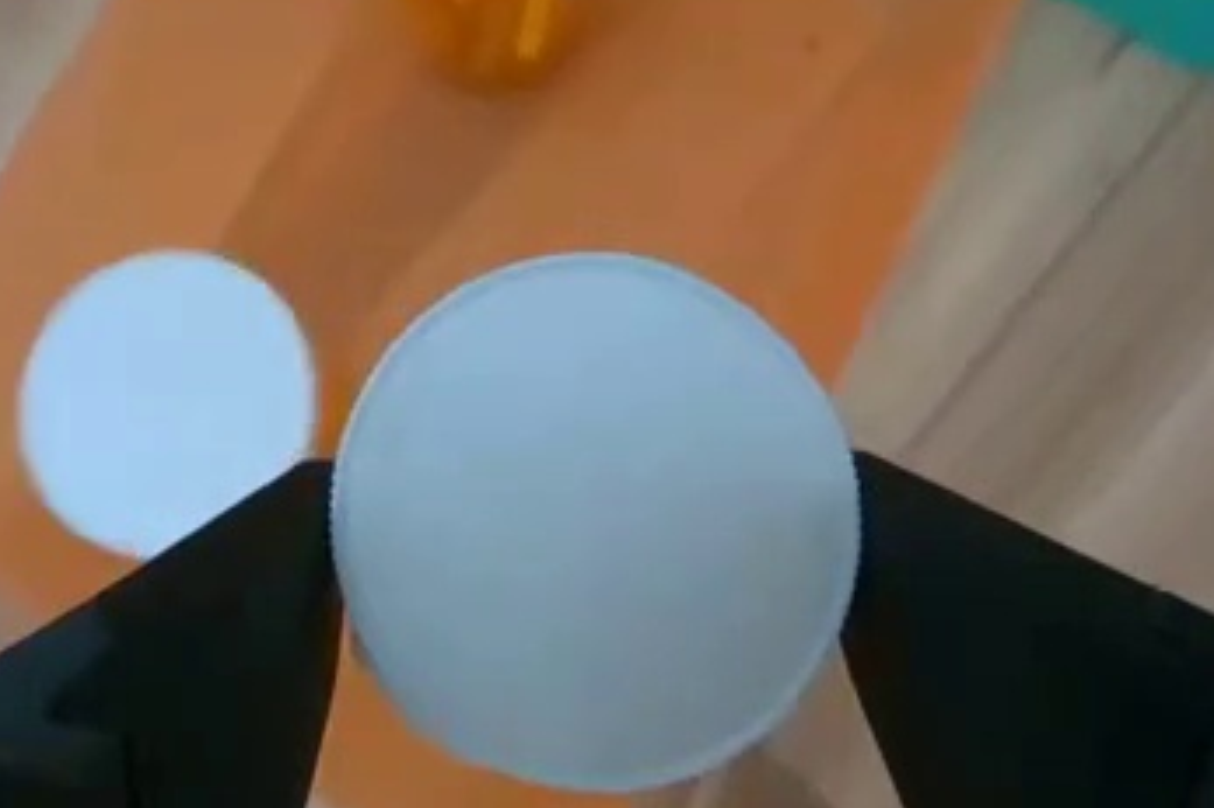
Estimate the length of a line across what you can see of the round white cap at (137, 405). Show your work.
True size: about 4.4 cm
Edges: (31, 477), (284, 308)
Size in the image = sqrt((284 - 31)^2 + (477 - 308)^2) = 304 px
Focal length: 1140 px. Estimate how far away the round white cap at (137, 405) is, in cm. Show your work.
Depth = focal length * true size / size in the image = 1140 * 4.4 / 304 = 16.5 cm
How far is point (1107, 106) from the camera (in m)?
0.231
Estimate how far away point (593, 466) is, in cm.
9.4
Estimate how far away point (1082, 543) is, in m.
0.216
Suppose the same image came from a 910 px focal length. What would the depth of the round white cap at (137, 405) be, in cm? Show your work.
Depth = focal length * true size / size in the image = 910 * 4.4 / 304 = 13.2 cm
